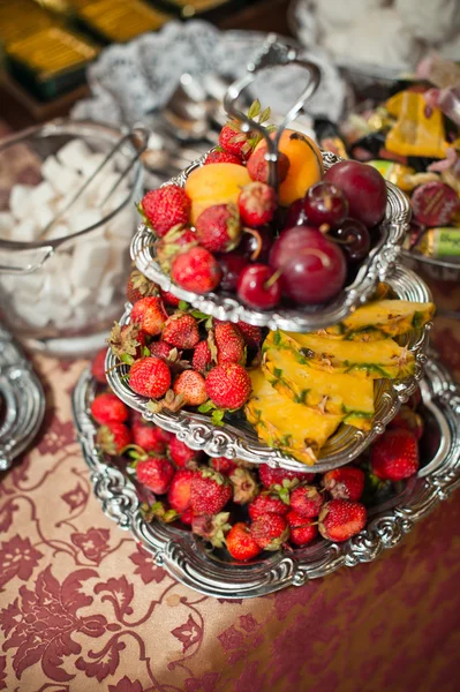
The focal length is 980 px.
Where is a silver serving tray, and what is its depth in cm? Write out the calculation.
Pixel: (247, 436)
Edges: (145, 418), (422, 374)
Span in the image = √((422 − 145)² + (418 − 374)²) = 280 px
Actual span ≈ 20.0 cm
Depth = focal length × actual span ÷ span in the image = 980 × 20.0 ÷ 280 = 70.0 cm
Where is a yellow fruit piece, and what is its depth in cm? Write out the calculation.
Pixel: (287, 421)
Edges: (250, 396), (322, 445)
Span in the image = √((322 − 250)² + (445 − 396)²) = 87 px
Actual span ≈ 6.1 cm
Depth = focal length × actual span ÷ span in the image = 980 × 6.1 ÷ 87 = 68.7 cm
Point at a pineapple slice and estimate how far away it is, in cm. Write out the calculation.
Pixel: (349, 355)
Edges: (273, 343), (414, 366)
Span in the image = √((414 − 273)² + (366 − 343)²) = 143 px
Actual span ≈ 10.1 cm
Depth = focal length × actual span ÷ span in the image = 980 × 10.1 ÷ 143 = 69.2 cm
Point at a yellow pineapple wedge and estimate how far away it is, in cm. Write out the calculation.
Pixel: (318, 386)
Edges: (262, 360), (372, 412)
Span in the image = √((372 − 262)² + (412 − 360)²) = 122 px
Actual span ≈ 8.6 cm
Depth = focal length × actual span ÷ span in the image = 980 × 8.6 ÷ 122 = 69.1 cm
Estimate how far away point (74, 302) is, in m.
0.936
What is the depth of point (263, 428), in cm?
70.3
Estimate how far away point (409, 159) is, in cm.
96.5
